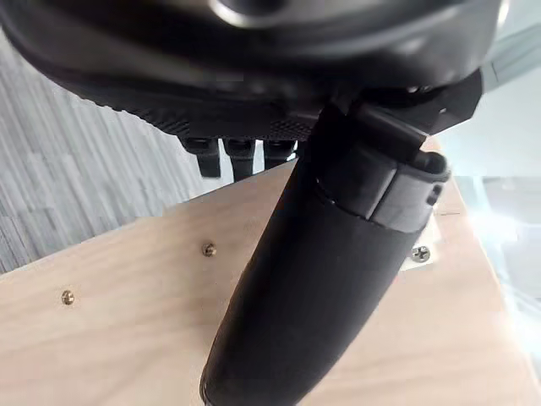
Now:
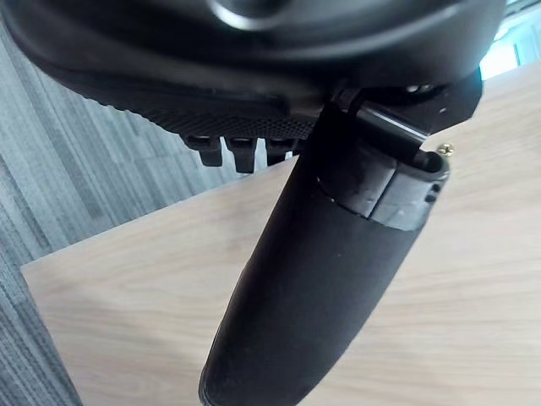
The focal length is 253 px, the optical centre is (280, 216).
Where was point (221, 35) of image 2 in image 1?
on the gripper
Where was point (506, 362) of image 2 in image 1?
out of view
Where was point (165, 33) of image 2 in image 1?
on the gripper
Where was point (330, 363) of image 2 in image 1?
on the gripper
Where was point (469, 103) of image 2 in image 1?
on the gripper
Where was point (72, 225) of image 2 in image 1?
out of view
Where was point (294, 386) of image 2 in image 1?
on the gripper
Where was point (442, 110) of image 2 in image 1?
on the gripper
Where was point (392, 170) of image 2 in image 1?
on the gripper
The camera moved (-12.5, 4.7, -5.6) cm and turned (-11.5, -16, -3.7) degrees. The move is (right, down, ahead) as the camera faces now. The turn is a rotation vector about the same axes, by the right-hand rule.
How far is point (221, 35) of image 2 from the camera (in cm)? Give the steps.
Same point in image 1: it moves with the camera, so can't triangulate
Depth by eye ≈ 3.9 cm
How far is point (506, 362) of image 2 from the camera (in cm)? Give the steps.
Same point in image 1: out of view, so can't triangulate
Depth by eye ≈ 18.0 cm
